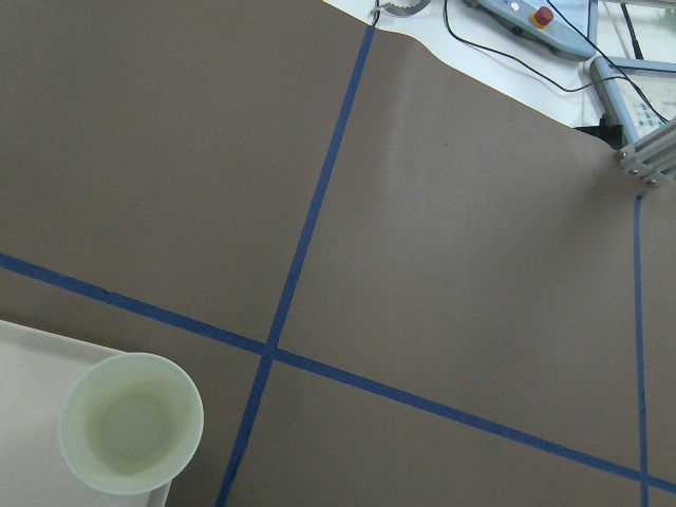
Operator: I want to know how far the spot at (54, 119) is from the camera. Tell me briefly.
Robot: Maybe 40.4 cm.
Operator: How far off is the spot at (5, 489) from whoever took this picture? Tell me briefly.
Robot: It's roughly 30.9 cm from the lens.
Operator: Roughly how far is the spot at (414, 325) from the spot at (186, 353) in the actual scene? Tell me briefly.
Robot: Estimated: 20.3 cm.
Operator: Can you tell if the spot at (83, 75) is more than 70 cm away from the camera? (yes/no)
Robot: no
